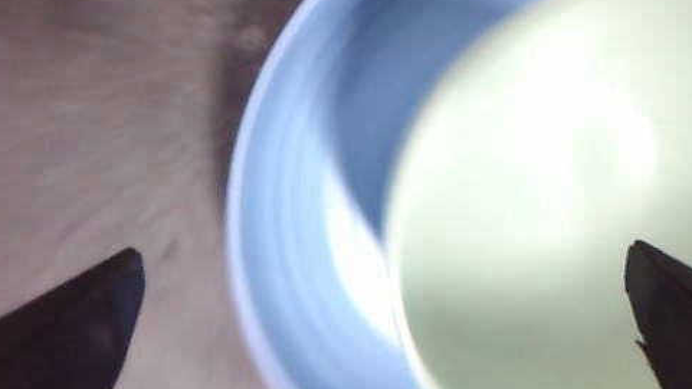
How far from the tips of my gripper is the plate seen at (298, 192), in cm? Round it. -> About 8 cm.
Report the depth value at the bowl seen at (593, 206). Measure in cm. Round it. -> About 23 cm.
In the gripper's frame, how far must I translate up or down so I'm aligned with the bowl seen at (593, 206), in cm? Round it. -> Down by 4 cm.
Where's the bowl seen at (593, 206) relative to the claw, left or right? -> Right.
